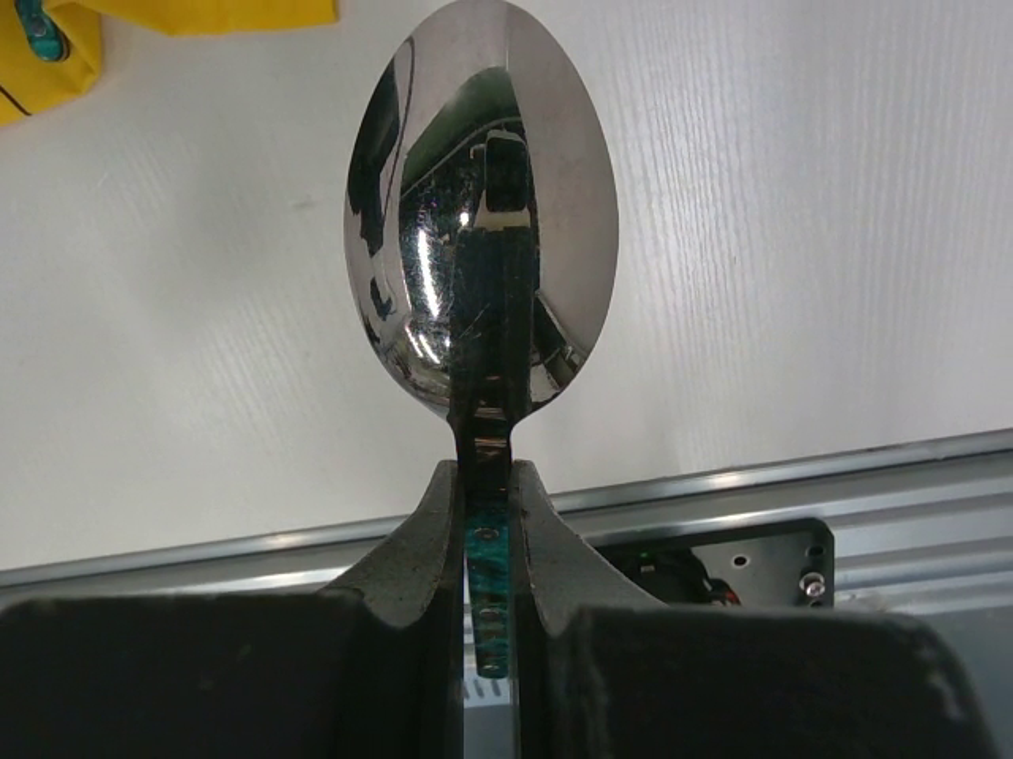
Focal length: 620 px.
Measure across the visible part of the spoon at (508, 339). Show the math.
Real span ≈ 5.1 cm
Opposite edges: (369, 339), (595, 339)
Span in the image = 595 - 369 = 226 px
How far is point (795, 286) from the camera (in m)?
0.28
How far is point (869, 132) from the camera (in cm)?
25.0
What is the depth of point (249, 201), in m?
0.27
